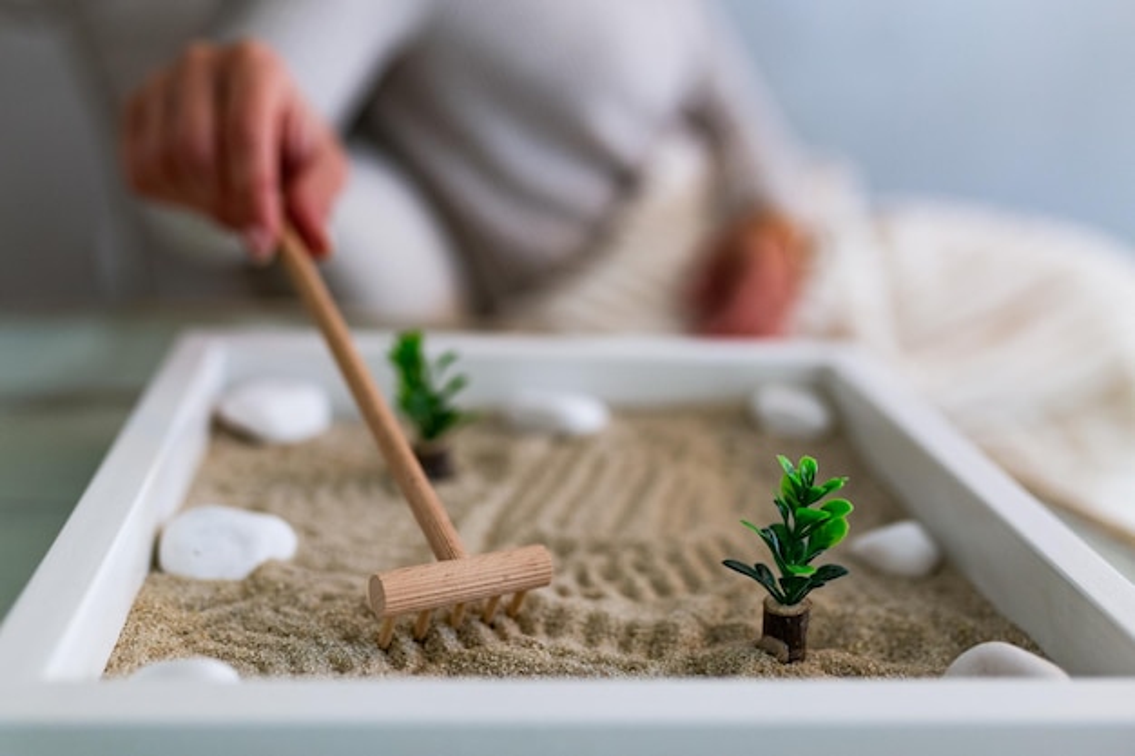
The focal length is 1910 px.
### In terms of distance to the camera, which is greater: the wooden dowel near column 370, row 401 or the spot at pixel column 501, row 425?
the spot at pixel column 501, row 425

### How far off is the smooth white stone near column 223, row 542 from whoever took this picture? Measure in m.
roughly 0.569 meters

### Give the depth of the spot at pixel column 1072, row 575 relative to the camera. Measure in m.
roughly 0.521 meters

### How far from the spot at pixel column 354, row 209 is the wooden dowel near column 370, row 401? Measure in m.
roughly 0.281 meters

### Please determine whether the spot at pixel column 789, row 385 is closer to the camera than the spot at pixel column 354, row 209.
yep

